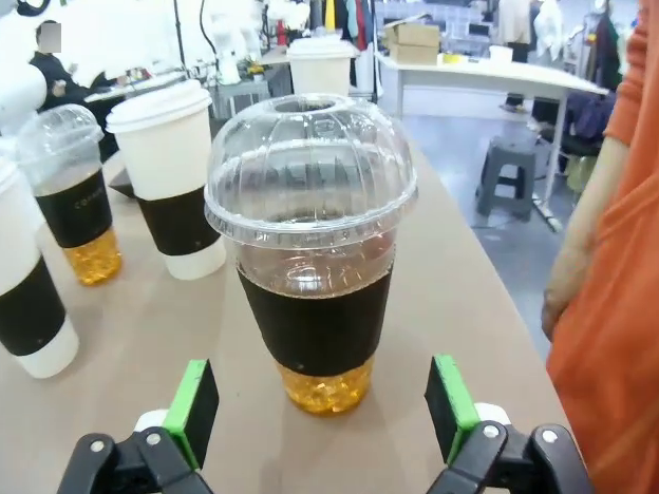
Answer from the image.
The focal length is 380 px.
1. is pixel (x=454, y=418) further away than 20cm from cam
nope
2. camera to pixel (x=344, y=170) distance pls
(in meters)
0.129m
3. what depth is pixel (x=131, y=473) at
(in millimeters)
81mm
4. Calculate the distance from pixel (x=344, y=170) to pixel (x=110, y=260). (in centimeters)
31.5cm
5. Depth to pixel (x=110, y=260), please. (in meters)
0.344m
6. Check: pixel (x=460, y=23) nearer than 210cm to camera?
nope
